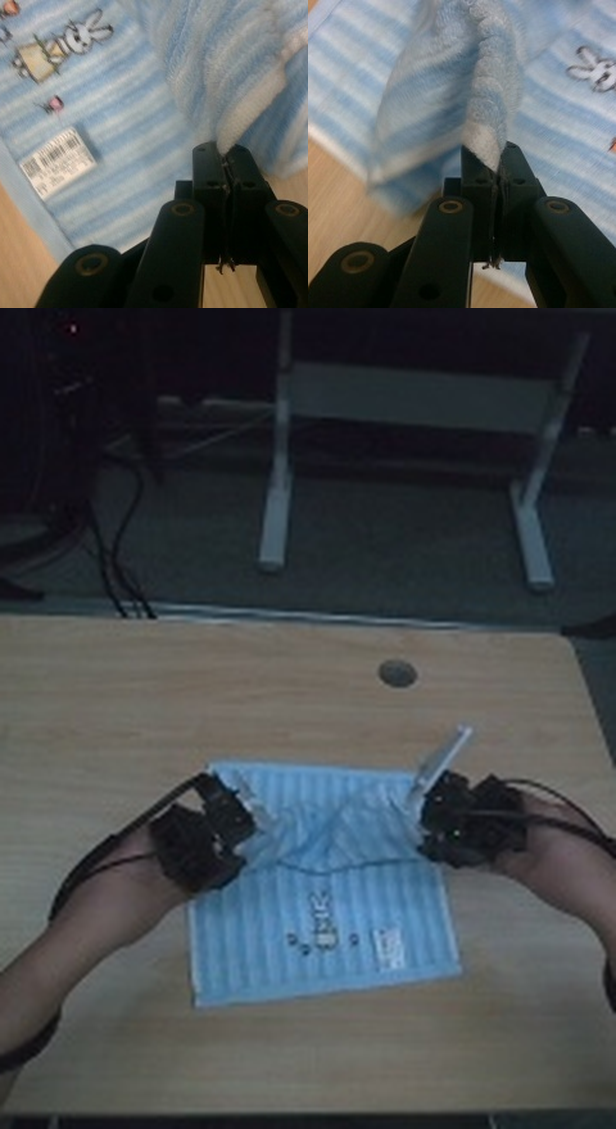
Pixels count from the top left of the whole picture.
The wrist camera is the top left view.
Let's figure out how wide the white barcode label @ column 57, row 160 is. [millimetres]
It's about 26 millimetres across.
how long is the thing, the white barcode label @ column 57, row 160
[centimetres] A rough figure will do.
Around 4 centimetres long.
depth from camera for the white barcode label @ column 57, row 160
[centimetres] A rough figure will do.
Maybe 16 centimetres.
